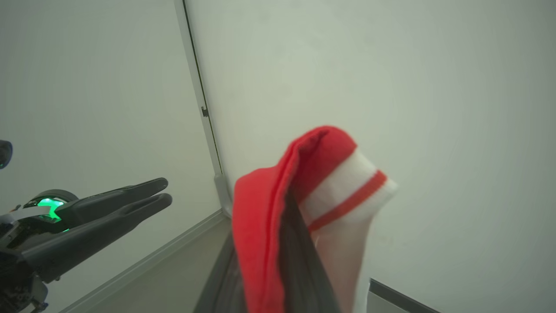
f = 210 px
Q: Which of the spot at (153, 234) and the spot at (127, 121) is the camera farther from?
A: spot at (153, 234)
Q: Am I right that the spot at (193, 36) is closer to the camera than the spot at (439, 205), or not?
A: no
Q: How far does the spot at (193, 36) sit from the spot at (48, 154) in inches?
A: 21.2
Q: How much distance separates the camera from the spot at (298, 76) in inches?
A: 19.6
